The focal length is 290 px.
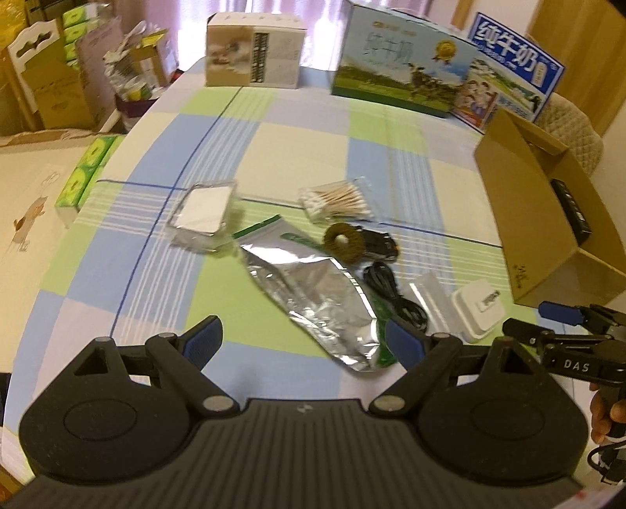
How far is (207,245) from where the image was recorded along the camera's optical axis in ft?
0.937

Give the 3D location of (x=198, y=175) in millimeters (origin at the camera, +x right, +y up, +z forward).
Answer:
(-140, 97, 360)

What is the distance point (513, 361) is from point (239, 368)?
21.9 centimetres

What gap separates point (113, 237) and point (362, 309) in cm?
28.3

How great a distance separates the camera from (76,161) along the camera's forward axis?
2.310 feet

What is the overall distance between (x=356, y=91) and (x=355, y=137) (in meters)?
0.150

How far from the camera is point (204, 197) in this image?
0.298 meters

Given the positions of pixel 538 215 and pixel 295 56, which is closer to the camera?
pixel 538 215

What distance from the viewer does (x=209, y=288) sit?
27.8 cm

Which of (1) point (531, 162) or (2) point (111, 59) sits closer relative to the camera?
(1) point (531, 162)

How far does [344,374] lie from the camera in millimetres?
249

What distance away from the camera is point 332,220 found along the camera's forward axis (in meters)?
0.350

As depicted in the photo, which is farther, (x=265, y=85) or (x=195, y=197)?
(x=265, y=85)

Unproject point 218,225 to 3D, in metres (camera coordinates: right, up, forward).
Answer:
(-0.085, 0.024, 0.277)

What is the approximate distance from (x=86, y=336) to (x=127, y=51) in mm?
1029

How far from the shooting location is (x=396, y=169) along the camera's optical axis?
429mm

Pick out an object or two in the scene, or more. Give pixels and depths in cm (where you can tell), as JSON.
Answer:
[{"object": "foil pouch", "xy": [317, 302], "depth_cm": 25.8}, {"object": "cotton swab pack", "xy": [337, 200], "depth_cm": 34.4}, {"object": "clear packet", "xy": [204, 213]}, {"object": "white plug adapter", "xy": [479, 309], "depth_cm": 27.5}, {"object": "black toy car", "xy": [382, 245], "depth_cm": 32.2}, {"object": "brown ring", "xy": [344, 243]}]

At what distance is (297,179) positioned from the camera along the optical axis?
15.00 inches
